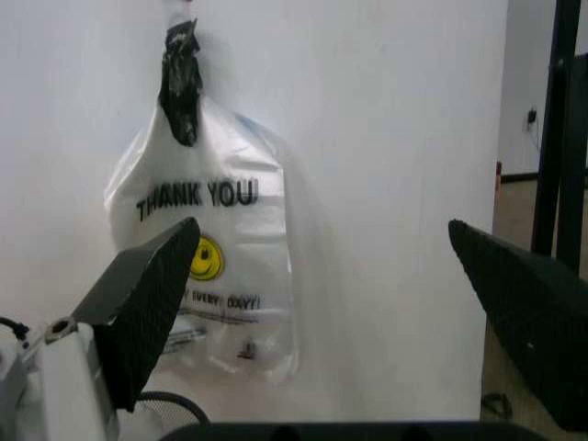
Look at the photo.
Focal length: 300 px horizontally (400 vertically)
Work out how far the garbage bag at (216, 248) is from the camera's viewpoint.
0.499 m
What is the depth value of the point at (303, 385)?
0.582 m
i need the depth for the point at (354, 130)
0.491 m
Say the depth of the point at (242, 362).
0.519 m
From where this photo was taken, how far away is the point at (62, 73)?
0.506 m
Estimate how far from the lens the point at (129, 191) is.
0.457 m
